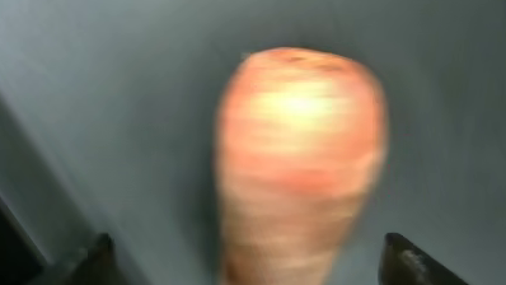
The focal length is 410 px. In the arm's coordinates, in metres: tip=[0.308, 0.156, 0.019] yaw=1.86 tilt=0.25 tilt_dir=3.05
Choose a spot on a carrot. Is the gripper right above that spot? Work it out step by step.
Carrot: at (303, 126)
Spot straight below the gripper: (247, 254)
Offset right in the image ≈ 0.011 m
Offset up in the image ≈ 0.031 m
Image right, in the arm's axes = (cos(yaw), sin(yaw)) = (cos(1.86), sin(1.86)) = (-0.285, 0.958)
Image up, in the arm's axes = (-sin(yaw), cos(yaw)) = (-0.958, -0.285)
Move = offset right · image right + offset up · image up = 0.011 · (-0.285, 0.958) + 0.031 · (-0.958, -0.285) = (-0.033, 0.002) m
New position = tip + move = (0.308, 0.156) + (-0.033, 0.002) = (0.275, 0.158) m
Length of the move = √((-0.033)² + 0.002²) = 0.033 m
Lined up (within 0.02 m)? 0.033 ≥ 0.02, so no
